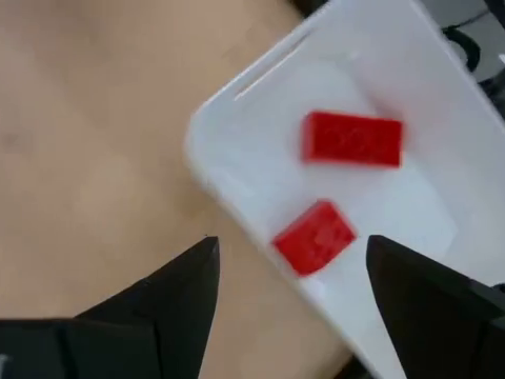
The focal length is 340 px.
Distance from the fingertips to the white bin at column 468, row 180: 162mm.
